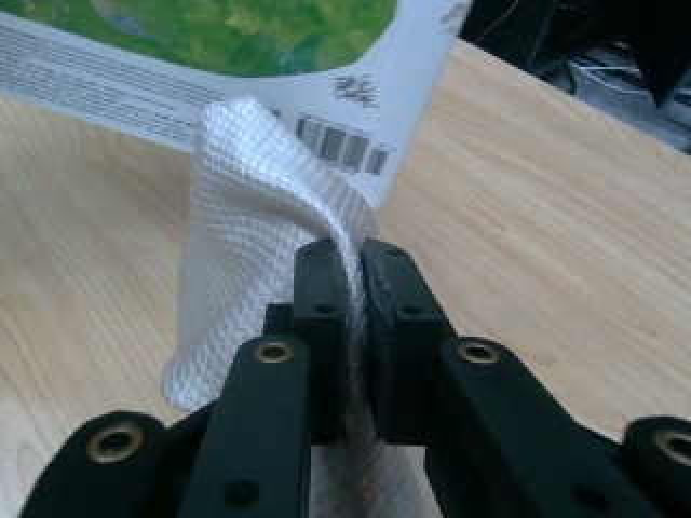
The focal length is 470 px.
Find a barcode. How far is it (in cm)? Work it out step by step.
Pixel: (337, 145)
Opposite edges: (296, 132), (384, 162)
Apparent size = √((384 − 296)² + (162 − 132)²) = 93 px
Real size ≈ 3.0 cm
Depth = focal length × real size / apparent size = 470 × 3.0 / 93 = 15.2 cm
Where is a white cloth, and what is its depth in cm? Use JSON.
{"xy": [273, 201], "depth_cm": 11.6}
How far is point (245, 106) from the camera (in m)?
0.131
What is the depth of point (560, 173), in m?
0.340
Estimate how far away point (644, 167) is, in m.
0.350
